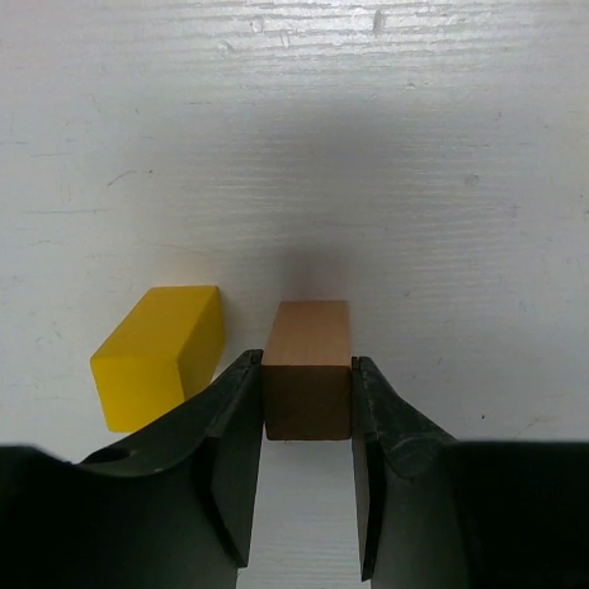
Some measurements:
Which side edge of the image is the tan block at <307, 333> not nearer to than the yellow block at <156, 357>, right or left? left
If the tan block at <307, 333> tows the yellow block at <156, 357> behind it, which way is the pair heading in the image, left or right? right
